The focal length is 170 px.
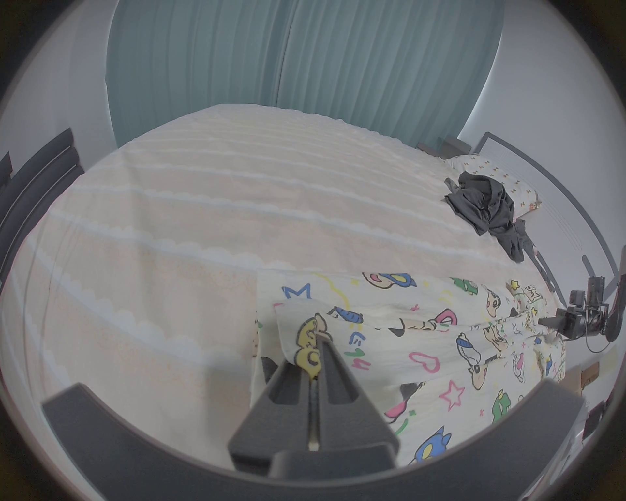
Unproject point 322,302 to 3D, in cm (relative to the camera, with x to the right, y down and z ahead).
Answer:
(0.7, 3.4, 10.7)

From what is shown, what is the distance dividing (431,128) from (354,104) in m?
0.82

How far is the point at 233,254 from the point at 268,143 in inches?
12.74

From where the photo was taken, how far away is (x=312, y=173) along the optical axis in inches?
10.79

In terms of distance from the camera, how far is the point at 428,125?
1.13 metres

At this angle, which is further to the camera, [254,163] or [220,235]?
[254,163]

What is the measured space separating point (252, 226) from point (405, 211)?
243 mm

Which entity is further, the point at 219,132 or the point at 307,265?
the point at 219,132

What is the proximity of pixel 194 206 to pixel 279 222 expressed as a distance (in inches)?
4.07

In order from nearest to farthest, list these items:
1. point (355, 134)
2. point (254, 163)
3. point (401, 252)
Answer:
1. point (401, 252)
2. point (254, 163)
3. point (355, 134)

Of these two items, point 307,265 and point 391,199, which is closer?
point 307,265

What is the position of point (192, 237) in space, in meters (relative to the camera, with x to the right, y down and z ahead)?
(-0.114, -0.012, 0.141)

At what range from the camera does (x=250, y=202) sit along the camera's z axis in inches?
7.49

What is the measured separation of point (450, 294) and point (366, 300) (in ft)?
0.34

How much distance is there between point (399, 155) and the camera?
565 millimetres

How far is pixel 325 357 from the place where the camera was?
0.07 m

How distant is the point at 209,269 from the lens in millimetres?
125

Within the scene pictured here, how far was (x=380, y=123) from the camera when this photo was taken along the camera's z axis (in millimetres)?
1109

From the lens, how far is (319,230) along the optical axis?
17.7 cm

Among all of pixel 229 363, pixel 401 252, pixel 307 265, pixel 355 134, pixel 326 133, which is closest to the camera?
pixel 229 363

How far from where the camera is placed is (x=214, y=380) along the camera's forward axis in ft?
0.26

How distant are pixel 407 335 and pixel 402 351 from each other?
0.045 feet

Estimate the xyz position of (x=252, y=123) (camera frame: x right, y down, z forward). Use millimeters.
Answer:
(-198, -422, 463)
